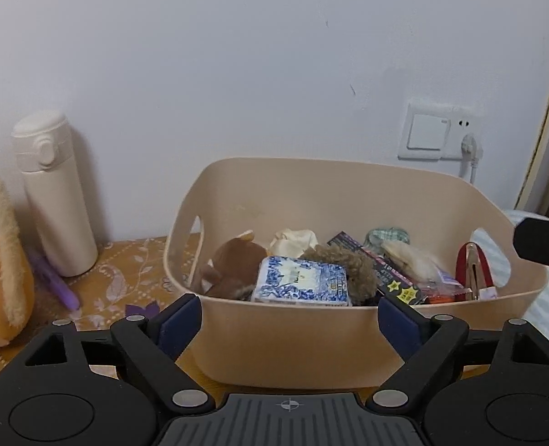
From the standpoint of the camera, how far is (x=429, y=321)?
0.097 m

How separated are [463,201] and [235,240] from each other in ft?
0.825

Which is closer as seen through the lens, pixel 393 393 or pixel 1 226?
pixel 393 393

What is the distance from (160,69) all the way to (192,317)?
0.941 ft

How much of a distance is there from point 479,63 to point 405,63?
0.149 metres

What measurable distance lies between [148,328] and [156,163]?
1.002 feet

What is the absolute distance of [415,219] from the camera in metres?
0.378

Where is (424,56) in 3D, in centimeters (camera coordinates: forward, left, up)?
(38.5, -19.9, 22.3)

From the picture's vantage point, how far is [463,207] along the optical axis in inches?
13.37

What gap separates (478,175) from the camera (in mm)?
538

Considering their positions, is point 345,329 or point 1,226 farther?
point 1,226

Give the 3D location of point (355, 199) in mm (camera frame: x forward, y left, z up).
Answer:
(367, -89, 26)

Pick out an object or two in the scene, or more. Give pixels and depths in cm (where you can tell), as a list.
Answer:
- cream thermos bottle (54, 198): 28.5 cm
- blue-and-white box (301, 281)
- beige plastic basket (337, 330): 18.7 cm
- black snack packet (387, 276): 27.3 cm
- brown plush (229, 266): 28.8 cm

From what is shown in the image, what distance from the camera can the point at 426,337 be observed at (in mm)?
96

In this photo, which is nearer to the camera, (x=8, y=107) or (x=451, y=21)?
(x=8, y=107)

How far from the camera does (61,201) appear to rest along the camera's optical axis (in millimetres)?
292

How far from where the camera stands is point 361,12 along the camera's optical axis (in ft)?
1.095

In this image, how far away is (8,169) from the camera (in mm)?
309
